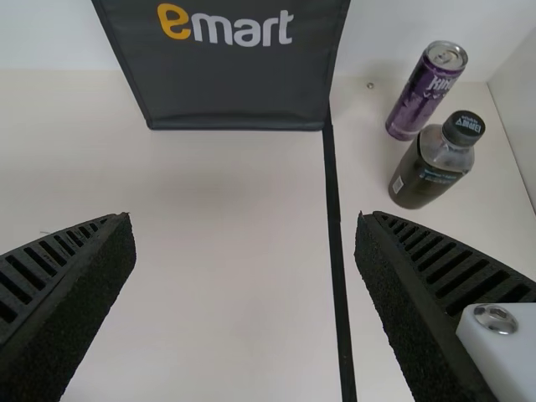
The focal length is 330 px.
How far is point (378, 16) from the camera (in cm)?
50.5
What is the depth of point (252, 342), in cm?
40.7
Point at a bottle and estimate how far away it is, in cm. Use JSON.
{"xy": [432, 164], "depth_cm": 39.0}
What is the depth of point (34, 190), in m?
0.491
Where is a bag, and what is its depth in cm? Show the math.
Location: (242, 92)
Edge pixels: (121, 65), (333, 65)
Apparent size = 333 - 121 = 212 px
Real size: about 28.0 cm
Distance = focal length * real size / apparent size = 330 * 28.0 / 212 = 43.6 cm
